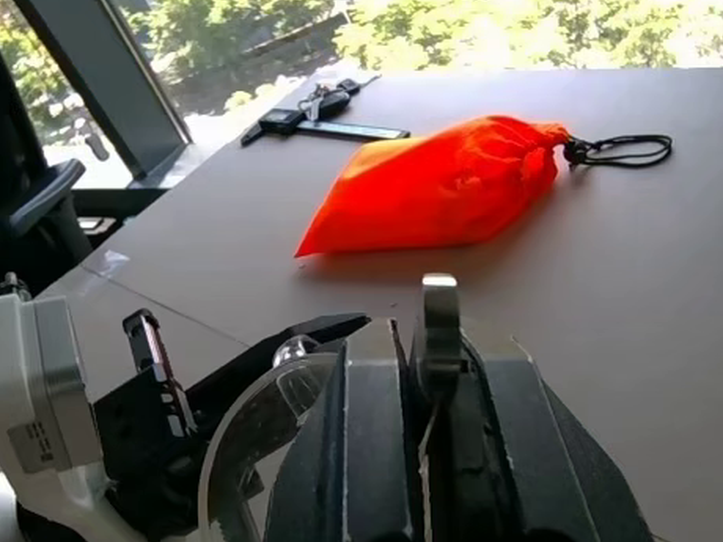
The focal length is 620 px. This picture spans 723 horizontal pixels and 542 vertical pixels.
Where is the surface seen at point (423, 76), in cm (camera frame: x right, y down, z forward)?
(7.4, -23.1, 74.5)

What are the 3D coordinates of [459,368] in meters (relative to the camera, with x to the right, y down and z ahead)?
(0.012, 0.012, 0.074)

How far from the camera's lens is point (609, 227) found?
0.42m

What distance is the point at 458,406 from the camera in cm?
7.3

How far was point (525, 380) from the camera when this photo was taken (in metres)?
0.07

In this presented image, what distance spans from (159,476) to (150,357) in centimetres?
5.1

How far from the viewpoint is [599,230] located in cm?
42.3

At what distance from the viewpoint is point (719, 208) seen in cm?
39.6

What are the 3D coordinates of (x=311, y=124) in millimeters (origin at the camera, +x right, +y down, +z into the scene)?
(-58, -171, 738)

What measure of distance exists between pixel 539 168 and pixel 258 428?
1.149 ft

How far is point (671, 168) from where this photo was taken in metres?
0.44

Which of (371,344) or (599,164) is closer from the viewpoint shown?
(371,344)

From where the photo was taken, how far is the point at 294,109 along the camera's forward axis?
781mm

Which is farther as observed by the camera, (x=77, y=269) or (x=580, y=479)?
(x=77, y=269)

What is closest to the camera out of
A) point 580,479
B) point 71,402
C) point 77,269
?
point 580,479

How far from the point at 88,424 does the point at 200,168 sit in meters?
0.64

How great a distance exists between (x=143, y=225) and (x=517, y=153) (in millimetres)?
456

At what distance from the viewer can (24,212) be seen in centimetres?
91.3

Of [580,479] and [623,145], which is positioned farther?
[623,145]

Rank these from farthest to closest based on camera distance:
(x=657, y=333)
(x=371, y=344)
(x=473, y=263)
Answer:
(x=473, y=263)
(x=657, y=333)
(x=371, y=344)

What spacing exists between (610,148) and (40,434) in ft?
1.48

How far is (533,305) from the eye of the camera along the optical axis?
0.39 metres

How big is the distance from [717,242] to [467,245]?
16.1cm
